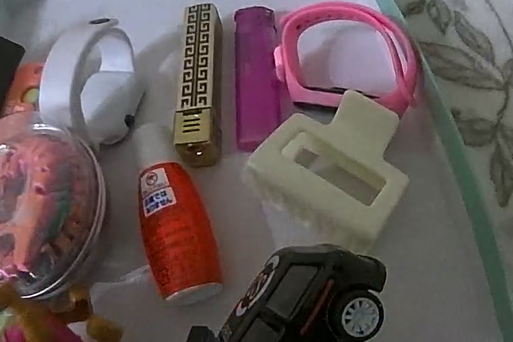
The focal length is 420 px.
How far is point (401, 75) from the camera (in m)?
0.148
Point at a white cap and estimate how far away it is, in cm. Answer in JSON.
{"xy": [156, 146], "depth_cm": 16.4}
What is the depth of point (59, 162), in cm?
13.3
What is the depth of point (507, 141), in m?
0.170
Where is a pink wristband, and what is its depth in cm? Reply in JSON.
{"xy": [345, 55], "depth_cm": 18.8}
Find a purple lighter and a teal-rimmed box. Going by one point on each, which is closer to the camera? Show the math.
Purple lighter: at (256, 75), depth ≈ 17.8 cm
Teal-rimmed box: at (482, 219), depth ≈ 13.5 cm
Compare the depths: 13.5 < 17.8
Answer: teal-rimmed box
